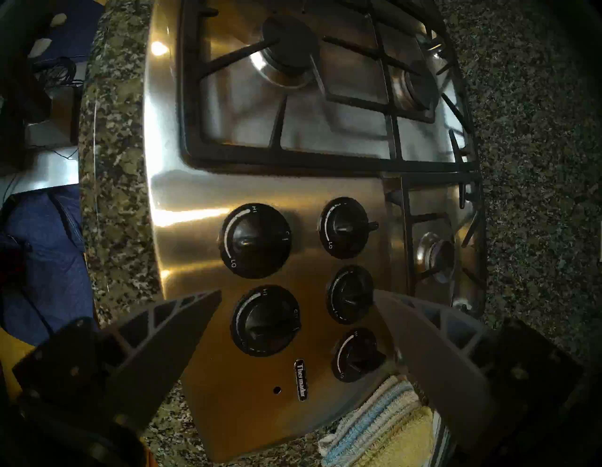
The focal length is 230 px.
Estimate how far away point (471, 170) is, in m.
0.362
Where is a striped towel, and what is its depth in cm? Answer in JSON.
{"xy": [374, 424], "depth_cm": 23.1}
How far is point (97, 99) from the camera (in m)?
0.154
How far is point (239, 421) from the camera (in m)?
0.201
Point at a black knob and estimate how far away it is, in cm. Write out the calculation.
Location: (255, 239)
Edges: (255, 203), (255, 278)
Size in pixels = 278 − 203 = 75 px
True size ≈ 6.8 cm
Depth = focal length × true size ÷ size in pixels = 230 × 6.8 ÷ 75 = 20.9 cm
